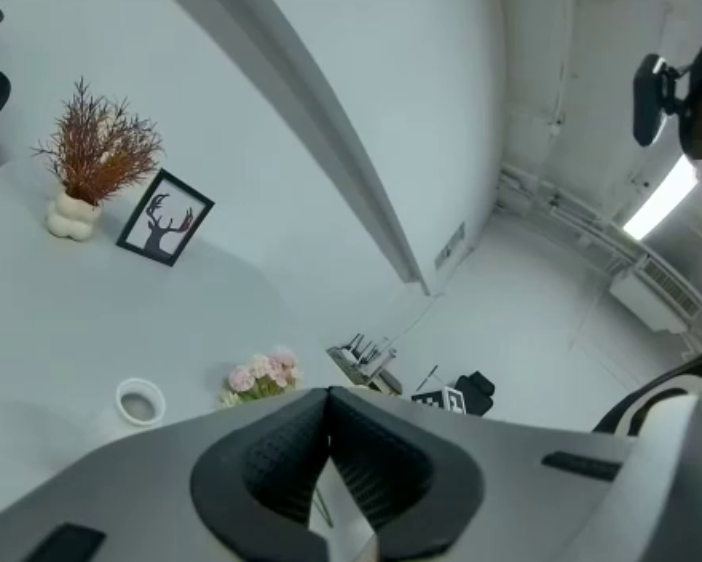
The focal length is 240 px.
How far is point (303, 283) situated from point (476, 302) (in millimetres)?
2378

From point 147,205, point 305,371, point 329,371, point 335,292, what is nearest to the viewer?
point 147,205

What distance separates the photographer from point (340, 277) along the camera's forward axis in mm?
1690

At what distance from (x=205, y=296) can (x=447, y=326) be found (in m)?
2.912

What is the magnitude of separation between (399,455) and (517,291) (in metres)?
3.395

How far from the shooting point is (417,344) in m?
2.975

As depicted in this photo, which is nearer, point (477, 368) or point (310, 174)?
point (310, 174)

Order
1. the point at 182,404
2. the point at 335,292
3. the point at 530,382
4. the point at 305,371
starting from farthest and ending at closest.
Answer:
the point at 530,382, the point at 335,292, the point at 305,371, the point at 182,404

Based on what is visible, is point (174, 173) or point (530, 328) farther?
point (530, 328)

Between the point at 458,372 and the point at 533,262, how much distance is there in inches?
67.33

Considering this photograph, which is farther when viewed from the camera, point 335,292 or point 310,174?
point 335,292

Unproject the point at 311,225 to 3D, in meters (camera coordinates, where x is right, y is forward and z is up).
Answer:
(-0.202, 1.222, 0.289)

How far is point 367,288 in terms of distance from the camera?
2079mm

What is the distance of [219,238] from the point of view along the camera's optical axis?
34.82 inches

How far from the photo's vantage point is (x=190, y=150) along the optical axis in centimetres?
62.2

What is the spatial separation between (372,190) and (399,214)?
0.236 meters

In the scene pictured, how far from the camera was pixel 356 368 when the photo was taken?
2293 millimetres

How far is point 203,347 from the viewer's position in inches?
15.17

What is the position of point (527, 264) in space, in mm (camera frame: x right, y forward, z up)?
(2297, 2796, 207)

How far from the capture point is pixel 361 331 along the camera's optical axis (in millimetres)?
2563

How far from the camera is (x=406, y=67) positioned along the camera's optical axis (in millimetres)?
820

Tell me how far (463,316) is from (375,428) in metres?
3.173

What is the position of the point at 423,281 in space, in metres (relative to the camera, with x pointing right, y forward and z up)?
(0.797, 2.606, -0.010)
